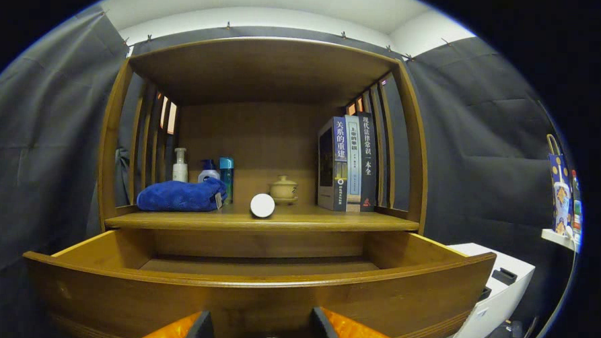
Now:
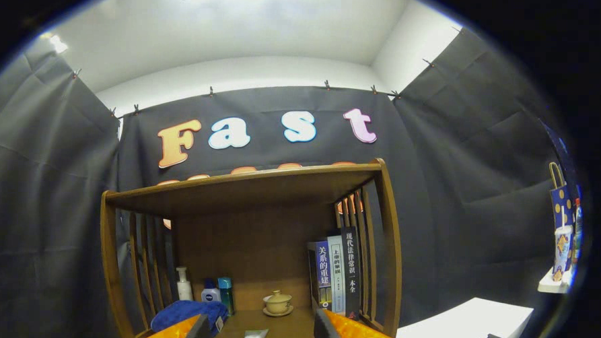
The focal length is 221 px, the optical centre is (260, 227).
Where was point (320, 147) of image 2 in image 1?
hidden
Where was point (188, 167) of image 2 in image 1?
hidden
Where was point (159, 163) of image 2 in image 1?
hidden
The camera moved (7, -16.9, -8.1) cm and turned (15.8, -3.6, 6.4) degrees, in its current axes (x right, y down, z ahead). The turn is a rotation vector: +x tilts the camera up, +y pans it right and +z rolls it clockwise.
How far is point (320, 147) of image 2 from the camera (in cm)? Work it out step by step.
Same point in image 1: hidden, so can't triangulate
Depth ≈ 102.2 cm
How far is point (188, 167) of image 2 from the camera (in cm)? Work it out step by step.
Same point in image 1: hidden, so can't triangulate
Depth ≈ 106.6 cm
